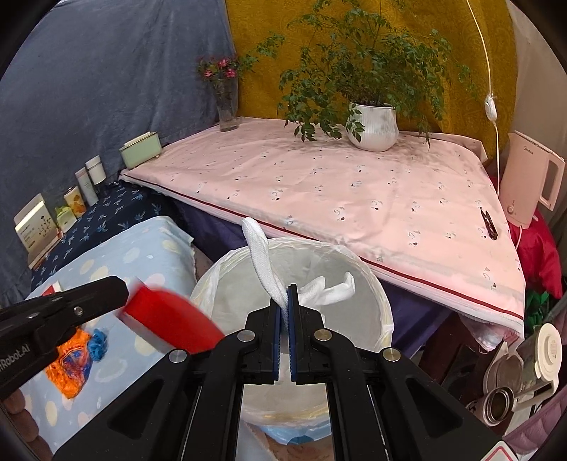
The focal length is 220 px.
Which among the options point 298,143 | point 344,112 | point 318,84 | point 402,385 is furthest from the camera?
point 298,143

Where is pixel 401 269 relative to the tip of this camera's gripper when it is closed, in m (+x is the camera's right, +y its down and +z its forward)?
(0.150, 0.004, 0.125)

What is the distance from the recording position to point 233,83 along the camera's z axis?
0.888m

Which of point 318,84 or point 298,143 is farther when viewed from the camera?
point 298,143

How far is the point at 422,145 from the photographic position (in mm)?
596

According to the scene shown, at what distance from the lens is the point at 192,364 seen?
6.5 centimetres

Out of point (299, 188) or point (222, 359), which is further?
point (299, 188)

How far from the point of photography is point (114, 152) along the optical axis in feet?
2.530

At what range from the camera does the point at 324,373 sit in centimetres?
6.5

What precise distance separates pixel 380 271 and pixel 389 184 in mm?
229

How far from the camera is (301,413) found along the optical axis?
0.509 ft

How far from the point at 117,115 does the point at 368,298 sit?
119.3 centimetres

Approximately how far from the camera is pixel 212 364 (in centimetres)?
6.1

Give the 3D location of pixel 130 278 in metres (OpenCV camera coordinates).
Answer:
(-0.286, 0.073, 0.329)

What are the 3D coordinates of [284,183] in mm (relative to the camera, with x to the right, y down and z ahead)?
(-1, -115, 450)

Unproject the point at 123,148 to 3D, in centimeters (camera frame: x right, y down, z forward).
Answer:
(-69.1, -38.6, 69.5)

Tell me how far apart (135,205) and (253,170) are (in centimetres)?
51.5

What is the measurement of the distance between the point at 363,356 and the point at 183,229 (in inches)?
38.91

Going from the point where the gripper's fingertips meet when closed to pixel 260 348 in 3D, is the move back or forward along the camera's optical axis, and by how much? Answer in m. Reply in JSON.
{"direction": "back", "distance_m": 0.055}

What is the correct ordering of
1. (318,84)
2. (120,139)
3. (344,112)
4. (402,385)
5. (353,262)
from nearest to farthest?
(402,385) < (353,262) < (318,84) < (344,112) < (120,139)

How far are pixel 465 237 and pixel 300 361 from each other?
36.0 cm

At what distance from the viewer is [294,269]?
357 millimetres

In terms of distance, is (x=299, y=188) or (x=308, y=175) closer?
(x=299, y=188)

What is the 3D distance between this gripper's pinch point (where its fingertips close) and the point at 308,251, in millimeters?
203

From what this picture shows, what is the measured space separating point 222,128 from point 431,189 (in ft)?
3.281

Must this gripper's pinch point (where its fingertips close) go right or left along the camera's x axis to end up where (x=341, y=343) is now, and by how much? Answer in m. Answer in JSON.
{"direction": "right", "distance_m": 0.020}

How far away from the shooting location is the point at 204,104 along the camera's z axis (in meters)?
1.007
